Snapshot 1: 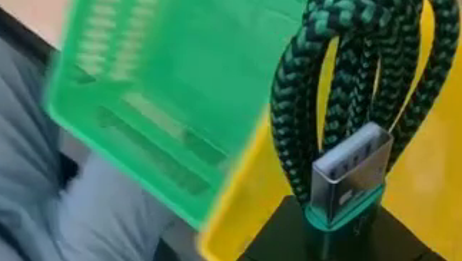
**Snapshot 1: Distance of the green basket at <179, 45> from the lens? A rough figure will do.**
270 millimetres

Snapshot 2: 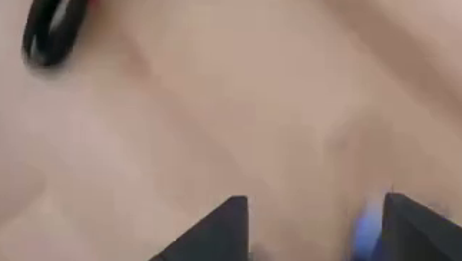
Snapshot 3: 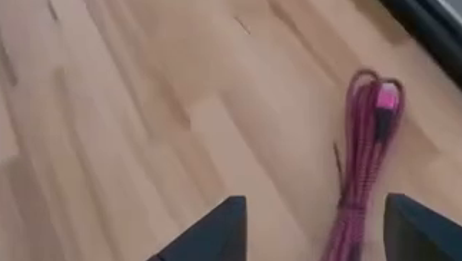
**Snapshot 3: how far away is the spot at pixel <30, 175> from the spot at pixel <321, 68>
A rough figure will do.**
184 millimetres

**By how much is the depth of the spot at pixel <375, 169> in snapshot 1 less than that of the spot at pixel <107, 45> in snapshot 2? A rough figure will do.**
223 millimetres

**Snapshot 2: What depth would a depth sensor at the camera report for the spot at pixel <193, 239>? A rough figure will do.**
79 millimetres

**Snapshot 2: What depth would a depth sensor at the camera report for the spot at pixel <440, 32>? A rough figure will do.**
289 millimetres

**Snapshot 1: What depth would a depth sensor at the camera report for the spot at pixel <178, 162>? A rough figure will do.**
252 millimetres

